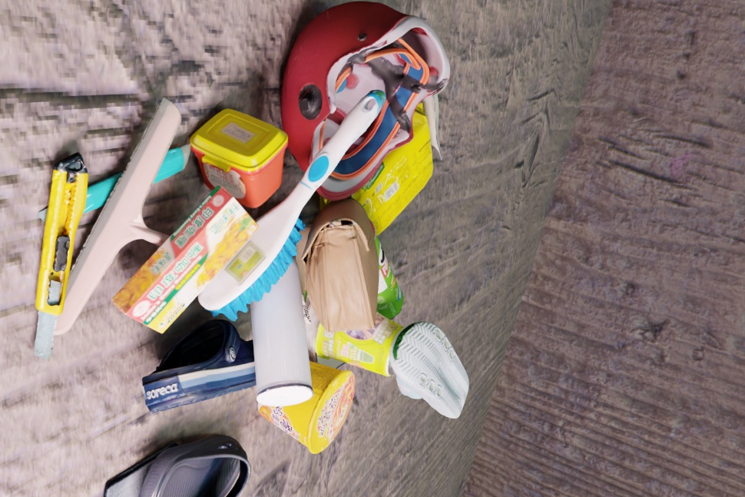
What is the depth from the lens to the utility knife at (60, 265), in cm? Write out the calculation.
Opposite edges: (78, 153), (36, 356)
Actual size across the view ≈ 18.6 cm
Size in the image = sqrt((78 - 36)^2 + (356 - 153)^2) = 207 px
Focal length ≈ 700 px
Depth = focal length * actual size / size in the image = 700 * 18.6 / 207 = 62.9 cm
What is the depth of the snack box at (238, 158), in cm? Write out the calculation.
Opposite edges: (191, 136), (281, 182)
Actual size across the view ≈ 11.1 cm
Size in the image = sqrt((281 - 191)^2 + (182 - 136)^2) = 101 px
Depth = focal length * actual size / size in the image = 700 * 11.1 / 101 = 76.9 cm
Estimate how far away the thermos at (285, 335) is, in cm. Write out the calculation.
Opposite edges: (291, 264), (306, 401)
Actual size across the view ≈ 17.1 cm
Size in the image = sqrt((306 - 291)^2 + (401 - 264)^2) = 138 px
Depth = focal length * actual size / size in the image = 700 * 17.1 / 138 = 86.7 cm
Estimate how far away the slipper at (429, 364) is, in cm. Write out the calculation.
Opposite edges: (432, 324), (433, 409)
Actual size across the view ≈ 13.4 cm
Size in the image = sqrt((433 - 432)^2 + (409 - 324)^2) = 85 px
Depth = focal length * actual size / size in the image = 700 * 13.4 / 85 = 110.4 cm
